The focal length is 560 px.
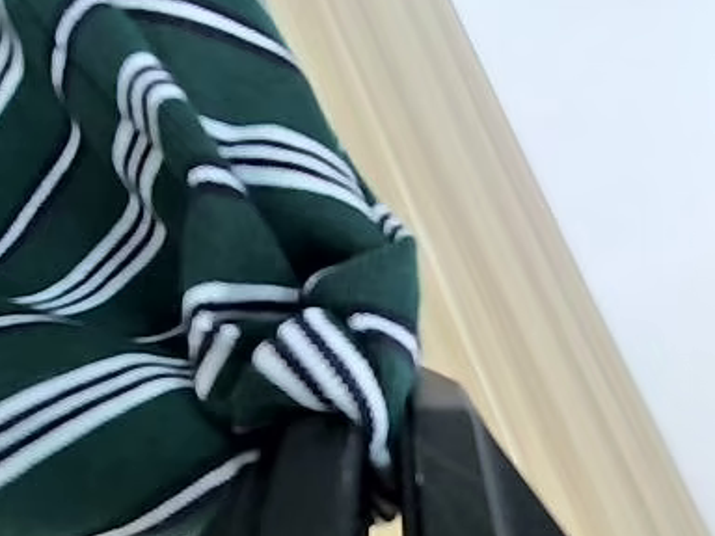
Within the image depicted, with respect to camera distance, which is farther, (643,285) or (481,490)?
(643,285)

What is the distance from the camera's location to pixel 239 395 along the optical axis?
0.072m

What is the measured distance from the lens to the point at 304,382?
69 mm

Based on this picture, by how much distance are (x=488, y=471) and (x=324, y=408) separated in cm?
2.1

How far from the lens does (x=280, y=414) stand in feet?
0.231

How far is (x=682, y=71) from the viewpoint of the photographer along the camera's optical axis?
1.998 ft

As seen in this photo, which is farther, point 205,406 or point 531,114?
point 531,114

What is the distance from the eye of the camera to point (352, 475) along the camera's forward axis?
0.203 ft

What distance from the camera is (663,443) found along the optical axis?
2.019ft

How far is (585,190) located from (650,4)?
18.9 centimetres

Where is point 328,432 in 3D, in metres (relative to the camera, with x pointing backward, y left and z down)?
(-0.066, 0.003, 0.020)

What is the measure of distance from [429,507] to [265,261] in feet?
0.138

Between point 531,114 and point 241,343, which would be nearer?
point 241,343

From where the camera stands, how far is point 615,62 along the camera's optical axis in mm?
638

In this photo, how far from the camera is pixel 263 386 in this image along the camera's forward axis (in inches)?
2.77

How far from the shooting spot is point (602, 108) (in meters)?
0.642

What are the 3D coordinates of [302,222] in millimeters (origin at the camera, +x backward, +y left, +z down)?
(-94, 9, -7)

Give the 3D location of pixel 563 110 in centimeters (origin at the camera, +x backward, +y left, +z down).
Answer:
(-66.1, -22.5, -16.9)

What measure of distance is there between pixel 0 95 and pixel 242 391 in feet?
0.341

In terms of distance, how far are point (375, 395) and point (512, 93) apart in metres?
0.678
